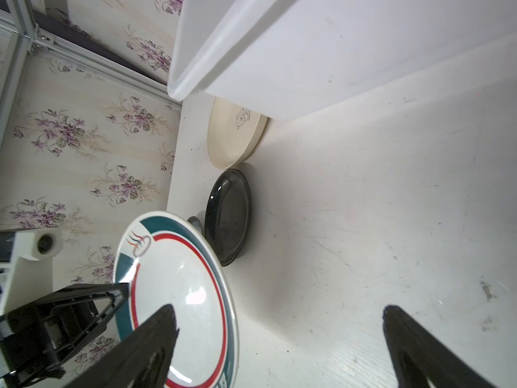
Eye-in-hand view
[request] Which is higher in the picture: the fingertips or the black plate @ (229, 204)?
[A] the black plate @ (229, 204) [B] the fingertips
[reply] [A] the black plate @ (229, 204)
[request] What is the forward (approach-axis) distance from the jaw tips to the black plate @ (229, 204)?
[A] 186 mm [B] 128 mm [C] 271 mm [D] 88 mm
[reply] [C] 271 mm
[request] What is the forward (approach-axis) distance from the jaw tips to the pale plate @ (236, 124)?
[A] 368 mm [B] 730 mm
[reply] [A] 368 mm
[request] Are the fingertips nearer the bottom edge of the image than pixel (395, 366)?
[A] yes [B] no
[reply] [B] no
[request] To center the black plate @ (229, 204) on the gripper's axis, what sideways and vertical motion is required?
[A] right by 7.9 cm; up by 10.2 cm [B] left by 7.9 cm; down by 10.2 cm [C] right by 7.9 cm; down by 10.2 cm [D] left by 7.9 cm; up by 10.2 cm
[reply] [B] left by 7.9 cm; down by 10.2 cm
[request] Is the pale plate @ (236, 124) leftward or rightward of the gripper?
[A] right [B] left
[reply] [B] left
